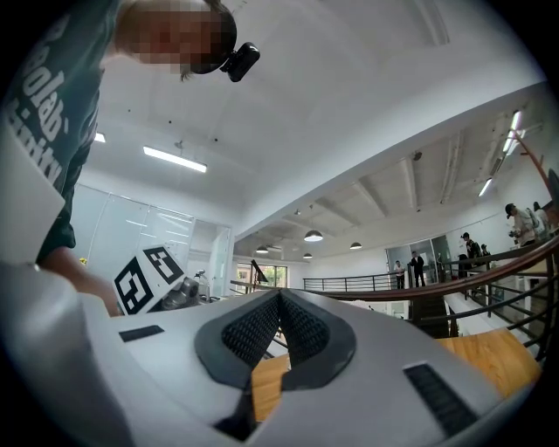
- the spot at pixel (203,146) distance from the spot at pixel (341,244) (metres): 5.7
- the spot at pixel (173,163) or the spot at pixel (366,147) farther away: spot at pixel (173,163)
- camera range to the spot at pixel (203,146) (metres): 2.5
